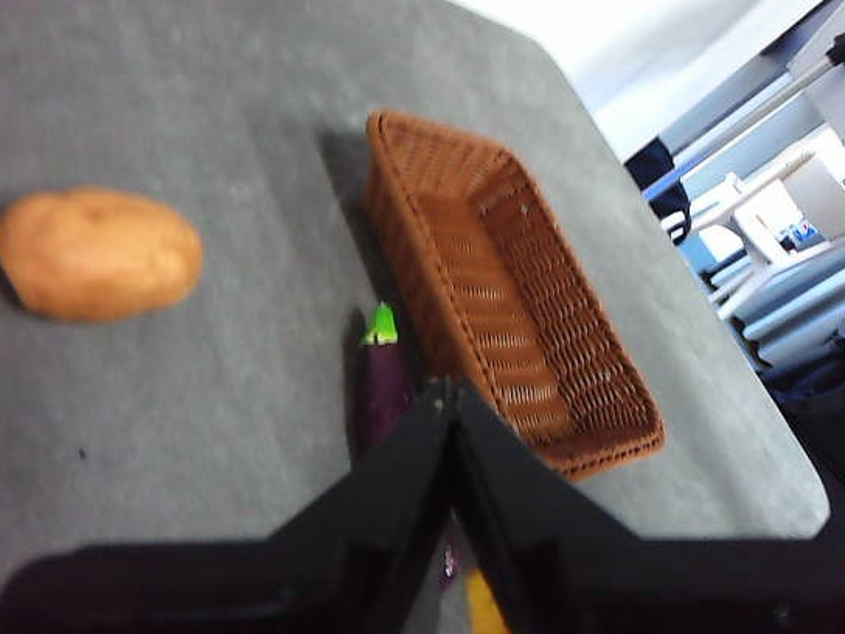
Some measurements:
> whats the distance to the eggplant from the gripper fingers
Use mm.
~286mm
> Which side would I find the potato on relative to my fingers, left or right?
left
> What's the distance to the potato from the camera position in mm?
~305mm
